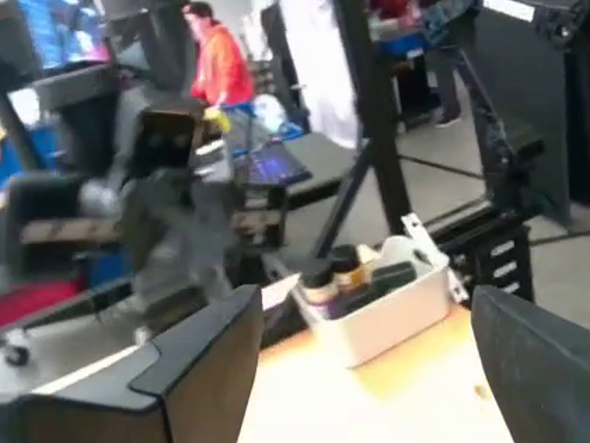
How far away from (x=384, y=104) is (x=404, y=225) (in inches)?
7.18

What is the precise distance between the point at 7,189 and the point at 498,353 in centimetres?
25.7

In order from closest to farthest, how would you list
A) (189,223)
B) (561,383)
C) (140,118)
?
(561,383) < (189,223) < (140,118)

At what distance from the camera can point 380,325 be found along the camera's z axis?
0.556 meters

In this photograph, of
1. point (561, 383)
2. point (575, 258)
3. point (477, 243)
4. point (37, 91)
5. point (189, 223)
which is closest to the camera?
point (561, 383)

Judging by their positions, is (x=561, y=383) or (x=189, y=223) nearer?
(x=561, y=383)

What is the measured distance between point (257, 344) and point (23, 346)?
10.303 feet

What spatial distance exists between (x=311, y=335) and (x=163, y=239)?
422 mm

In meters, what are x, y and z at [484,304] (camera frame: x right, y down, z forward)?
(0.044, 0.019, 0.101)

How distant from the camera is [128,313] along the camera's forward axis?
9.036 ft

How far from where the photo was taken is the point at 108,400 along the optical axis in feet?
0.192

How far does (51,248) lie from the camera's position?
0.271 metres

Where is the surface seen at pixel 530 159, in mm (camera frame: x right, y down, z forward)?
(387, -102, 720)

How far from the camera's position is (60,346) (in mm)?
2646

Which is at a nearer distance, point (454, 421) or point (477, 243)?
point (454, 421)

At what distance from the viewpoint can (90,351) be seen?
2517 millimetres

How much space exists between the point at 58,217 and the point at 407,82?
440.8 centimetres

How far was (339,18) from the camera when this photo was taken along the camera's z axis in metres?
0.579

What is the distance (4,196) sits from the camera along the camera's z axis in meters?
0.253

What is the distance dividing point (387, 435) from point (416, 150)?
369.5 cm

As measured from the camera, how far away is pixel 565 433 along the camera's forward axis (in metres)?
0.070

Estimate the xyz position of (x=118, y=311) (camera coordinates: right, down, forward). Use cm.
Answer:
(-107.4, 55.5, 283.9)
